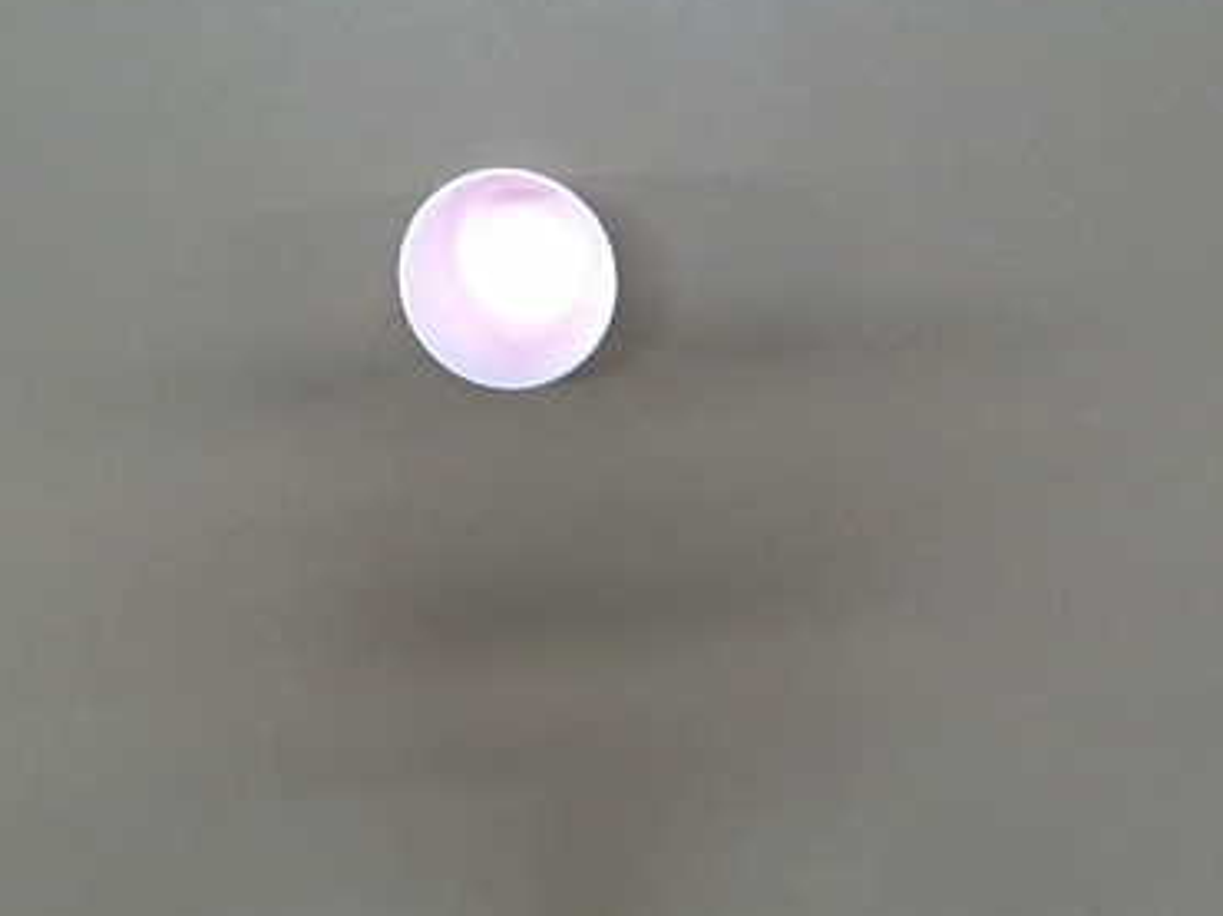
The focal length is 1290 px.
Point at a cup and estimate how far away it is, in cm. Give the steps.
Pixel: (510, 279)
Endpoints: (509, 170), (509, 388)
Size in the image = 388 - 170 = 218 px
Physical size ≈ 8.3 cm
Depth = focal length * physical size / size in the image = 1290 * 8.3 / 218 = 49.1 cm
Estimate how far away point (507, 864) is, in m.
0.635
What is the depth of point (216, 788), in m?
0.617
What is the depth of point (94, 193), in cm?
51.2
